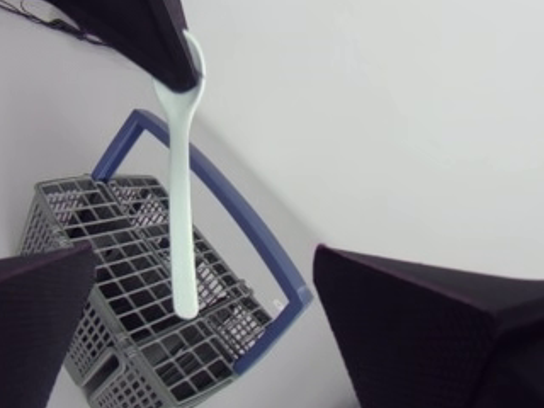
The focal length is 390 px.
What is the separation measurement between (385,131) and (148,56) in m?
0.68

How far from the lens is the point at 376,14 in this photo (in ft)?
2.35

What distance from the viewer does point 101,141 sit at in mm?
599

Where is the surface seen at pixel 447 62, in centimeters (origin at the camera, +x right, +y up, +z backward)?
(35.6, 26.3, -67.0)

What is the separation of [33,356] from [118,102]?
77.4 cm

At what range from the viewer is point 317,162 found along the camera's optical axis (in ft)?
2.72

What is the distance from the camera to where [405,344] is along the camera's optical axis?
6.8 centimetres

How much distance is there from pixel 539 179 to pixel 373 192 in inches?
13.94

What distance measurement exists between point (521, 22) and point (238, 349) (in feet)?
2.45

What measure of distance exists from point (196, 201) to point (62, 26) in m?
0.65

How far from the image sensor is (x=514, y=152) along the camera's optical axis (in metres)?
0.64

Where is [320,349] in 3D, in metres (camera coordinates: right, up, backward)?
(0.079, -0.223, -0.563)

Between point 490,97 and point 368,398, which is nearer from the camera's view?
point 368,398

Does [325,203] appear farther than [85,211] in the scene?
Yes

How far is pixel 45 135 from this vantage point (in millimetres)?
512

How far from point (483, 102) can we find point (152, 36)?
701 mm

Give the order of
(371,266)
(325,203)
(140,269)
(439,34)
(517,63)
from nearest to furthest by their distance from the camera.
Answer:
(371,266) < (140,269) < (517,63) < (439,34) < (325,203)

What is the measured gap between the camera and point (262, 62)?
85.3 centimetres

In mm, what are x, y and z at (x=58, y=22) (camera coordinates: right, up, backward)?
(-563, 481, -838)

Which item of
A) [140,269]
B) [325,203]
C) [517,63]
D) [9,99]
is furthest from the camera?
[325,203]

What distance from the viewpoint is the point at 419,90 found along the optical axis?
2.323ft

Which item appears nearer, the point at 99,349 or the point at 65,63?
the point at 99,349

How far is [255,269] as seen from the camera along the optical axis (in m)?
0.62
